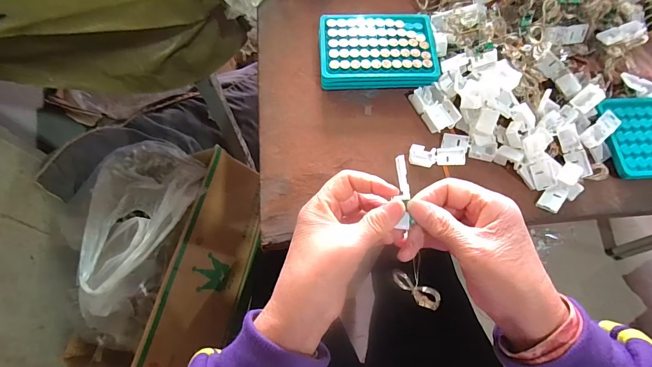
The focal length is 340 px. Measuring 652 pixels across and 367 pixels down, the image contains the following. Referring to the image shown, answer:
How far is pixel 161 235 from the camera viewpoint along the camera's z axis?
0.471 meters

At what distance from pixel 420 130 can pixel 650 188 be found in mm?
246

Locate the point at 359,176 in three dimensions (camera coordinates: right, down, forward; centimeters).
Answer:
(2.6, -0.5, 26.5)

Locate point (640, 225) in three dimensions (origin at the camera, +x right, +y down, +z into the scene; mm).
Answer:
(987, 131, 1055)

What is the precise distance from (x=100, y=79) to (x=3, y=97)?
551 millimetres

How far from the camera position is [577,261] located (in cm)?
103.4

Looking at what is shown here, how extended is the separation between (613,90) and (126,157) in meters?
0.800

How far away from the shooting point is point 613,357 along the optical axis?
21.5cm

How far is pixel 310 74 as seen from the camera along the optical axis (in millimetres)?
420

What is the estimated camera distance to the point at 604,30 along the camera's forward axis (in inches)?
16.20

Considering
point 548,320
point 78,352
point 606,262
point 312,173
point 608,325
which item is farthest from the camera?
point 606,262

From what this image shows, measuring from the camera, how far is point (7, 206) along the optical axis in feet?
2.042

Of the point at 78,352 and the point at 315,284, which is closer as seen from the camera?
the point at 315,284

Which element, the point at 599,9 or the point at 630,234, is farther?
the point at 630,234

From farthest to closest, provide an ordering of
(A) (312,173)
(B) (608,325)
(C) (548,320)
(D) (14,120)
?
(D) (14,120)
(A) (312,173)
(B) (608,325)
(C) (548,320)

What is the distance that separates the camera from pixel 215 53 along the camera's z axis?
21.85 inches

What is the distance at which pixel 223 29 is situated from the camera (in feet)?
1.707

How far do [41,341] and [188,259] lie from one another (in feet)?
1.130

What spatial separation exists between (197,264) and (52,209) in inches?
14.26

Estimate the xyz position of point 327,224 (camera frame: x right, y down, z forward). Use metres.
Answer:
(0.001, 0.030, 0.252)

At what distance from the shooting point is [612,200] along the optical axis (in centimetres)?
34.9

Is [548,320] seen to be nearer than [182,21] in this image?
Yes

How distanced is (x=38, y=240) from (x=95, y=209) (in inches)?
9.86
